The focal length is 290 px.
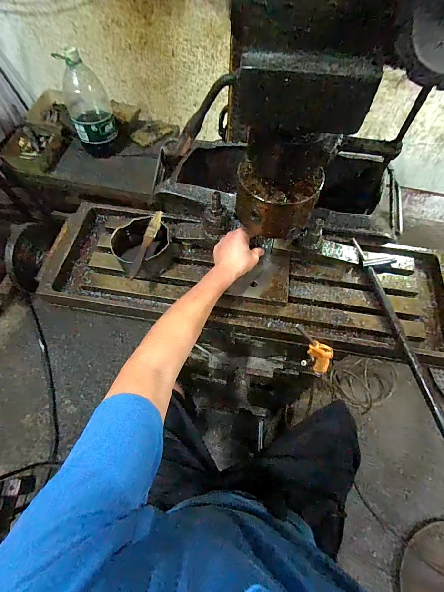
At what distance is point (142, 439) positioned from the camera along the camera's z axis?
0.872ft

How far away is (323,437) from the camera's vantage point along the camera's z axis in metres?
0.63

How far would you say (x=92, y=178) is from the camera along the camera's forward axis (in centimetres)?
142.0

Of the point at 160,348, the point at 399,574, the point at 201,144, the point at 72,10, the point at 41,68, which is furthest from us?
the point at 41,68

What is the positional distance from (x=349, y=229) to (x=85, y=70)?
47.61 inches

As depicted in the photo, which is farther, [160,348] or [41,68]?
[41,68]

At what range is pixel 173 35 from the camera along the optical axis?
4.322 feet

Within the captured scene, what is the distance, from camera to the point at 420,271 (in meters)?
0.63

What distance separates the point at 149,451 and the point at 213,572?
0.11 m

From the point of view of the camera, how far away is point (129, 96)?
1561mm

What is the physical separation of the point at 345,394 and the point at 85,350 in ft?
4.13

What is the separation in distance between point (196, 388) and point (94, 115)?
1.27 m

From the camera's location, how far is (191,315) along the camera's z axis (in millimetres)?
404

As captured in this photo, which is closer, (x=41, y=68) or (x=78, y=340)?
(x=78, y=340)

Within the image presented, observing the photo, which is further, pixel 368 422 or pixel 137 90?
pixel 137 90

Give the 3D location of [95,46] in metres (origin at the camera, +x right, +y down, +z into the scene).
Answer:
(-0.598, -1.159, 1.415)

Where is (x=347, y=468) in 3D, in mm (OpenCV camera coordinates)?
(260, 362, 587)

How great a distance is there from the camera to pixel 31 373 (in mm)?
1346

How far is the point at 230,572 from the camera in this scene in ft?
0.73

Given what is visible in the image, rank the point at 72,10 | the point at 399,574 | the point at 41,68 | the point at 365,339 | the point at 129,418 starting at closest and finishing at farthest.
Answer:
1. the point at 129,418
2. the point at 365,339
3. the point at 399,574
4. the point at 72,10
5. the point at 41,68

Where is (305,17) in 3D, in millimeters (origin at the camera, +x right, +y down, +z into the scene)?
(65, -215, 238)

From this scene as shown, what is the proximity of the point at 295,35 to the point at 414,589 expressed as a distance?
1.61 m

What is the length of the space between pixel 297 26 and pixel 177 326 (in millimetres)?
316
